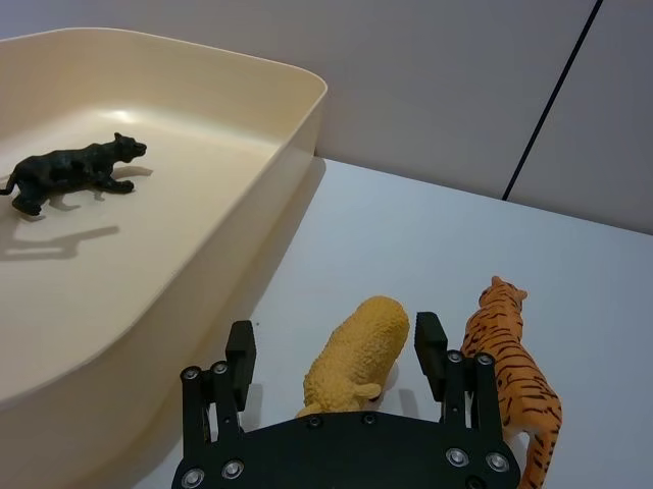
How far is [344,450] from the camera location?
0.105 m

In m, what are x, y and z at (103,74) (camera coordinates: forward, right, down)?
(0.383, -0.217, -0.164)

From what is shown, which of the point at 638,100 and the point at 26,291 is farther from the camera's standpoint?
the point at 638,100

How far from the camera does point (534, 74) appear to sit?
342mm

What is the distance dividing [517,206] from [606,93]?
12.0 cm

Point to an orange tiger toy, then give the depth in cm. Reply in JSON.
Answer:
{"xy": [515, 378], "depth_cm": 16.9}

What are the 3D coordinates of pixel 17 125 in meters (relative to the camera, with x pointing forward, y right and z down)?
(0.332, -0.260, -0.099)

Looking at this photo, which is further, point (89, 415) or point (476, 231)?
point (476, 231)

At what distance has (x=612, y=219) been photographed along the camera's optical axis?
1.348ft

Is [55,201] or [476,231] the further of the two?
[476,231]

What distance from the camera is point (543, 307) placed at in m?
0.299

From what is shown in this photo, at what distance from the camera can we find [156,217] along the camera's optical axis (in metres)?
0.300

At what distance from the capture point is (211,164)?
366mm

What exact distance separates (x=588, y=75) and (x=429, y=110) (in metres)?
0.134

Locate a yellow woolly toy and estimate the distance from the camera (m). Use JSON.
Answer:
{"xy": [362, 347], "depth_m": 0.178}

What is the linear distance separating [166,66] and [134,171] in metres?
0.116

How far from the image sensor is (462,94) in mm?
363

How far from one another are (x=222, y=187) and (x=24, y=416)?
0.255 metres

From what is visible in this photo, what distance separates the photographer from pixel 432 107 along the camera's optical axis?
37.5cm
